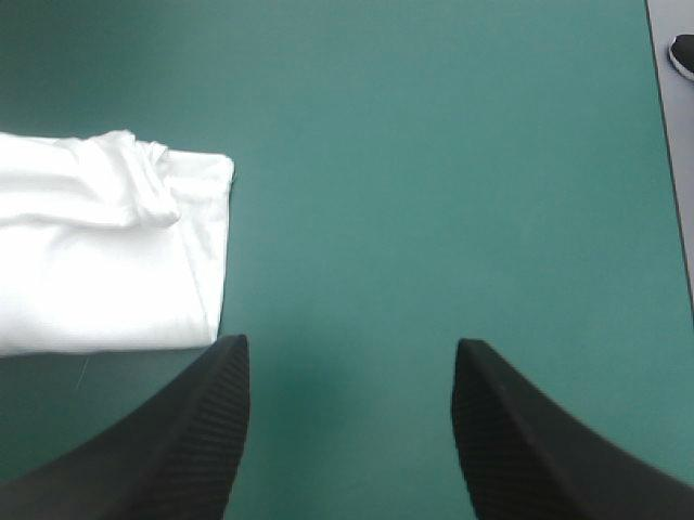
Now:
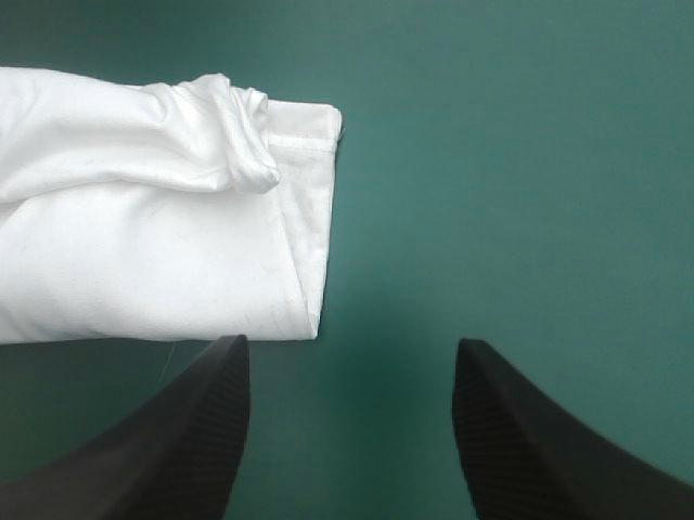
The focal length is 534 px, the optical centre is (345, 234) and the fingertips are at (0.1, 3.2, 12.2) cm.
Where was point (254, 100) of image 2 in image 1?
[156, 151]
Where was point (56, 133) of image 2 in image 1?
out of view
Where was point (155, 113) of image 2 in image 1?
[69, 163]
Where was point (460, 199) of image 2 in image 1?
[333, 230]
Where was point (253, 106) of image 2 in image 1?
[155, 157]
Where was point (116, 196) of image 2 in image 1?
[34, 234]
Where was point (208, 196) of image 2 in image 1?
[117, 232]
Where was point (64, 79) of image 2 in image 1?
out of view
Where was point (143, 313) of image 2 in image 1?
[61, 330]
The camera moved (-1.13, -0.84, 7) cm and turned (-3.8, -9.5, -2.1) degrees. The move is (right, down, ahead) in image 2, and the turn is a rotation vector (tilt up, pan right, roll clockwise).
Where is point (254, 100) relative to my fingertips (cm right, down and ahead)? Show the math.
Match in image 1: (156, 151)
Lens distortion: small, but the parallax is too slight for a reliable depth
Depth by eye ~ 26.9 cm
Right of the camera = (x - centre x) * depth / focal length = (254 - 345) * 26.9 / 534 = -4.6 cm
Down from the camera = (y - centre y) * depth / focal length = (100 - 234) * 26.9 / 534 = -6.8 cm
From the fingertips = (right, down, depth) - fingertips = (-4.6, -6.8, 26.9) - (0.1, 3.2, 12.2) = (-4.7, -10.0, 14.7) cm
Between the fingers? no
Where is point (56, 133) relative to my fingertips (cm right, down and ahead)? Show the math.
Match in image 1: out of view, so can't triangulate
Depth by eye ~ 27.3 cm
Right of the camera ~ -14.6 cm
Down from the camera ~ -5.1 cm
From the fingertips = (right, down, depth) - fingertips = (-14.6, -5.1, 27.3) - (0.1, 3.2, 12.2) = (-14.7, -8.3, 15.1) cm
Between the fingers? no
